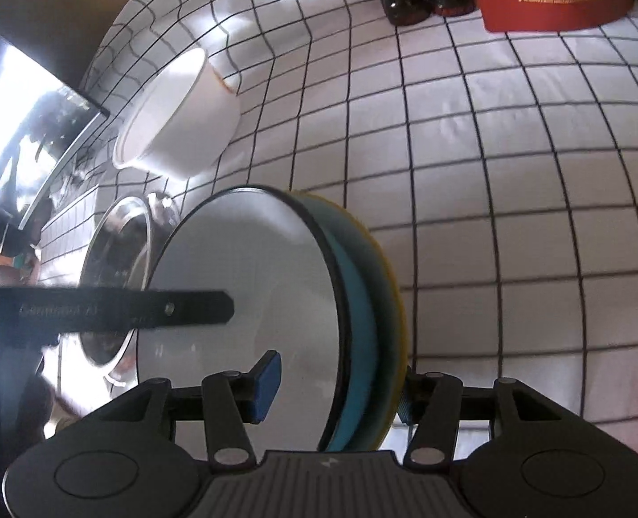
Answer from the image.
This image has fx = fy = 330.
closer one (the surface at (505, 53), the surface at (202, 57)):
The surface at (505, 53).
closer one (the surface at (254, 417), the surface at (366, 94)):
The surface at (254, 417).
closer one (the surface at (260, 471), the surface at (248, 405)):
The surface at (260, 471).
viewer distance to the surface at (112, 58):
37.2 cm.
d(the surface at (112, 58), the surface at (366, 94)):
41.7 cm.
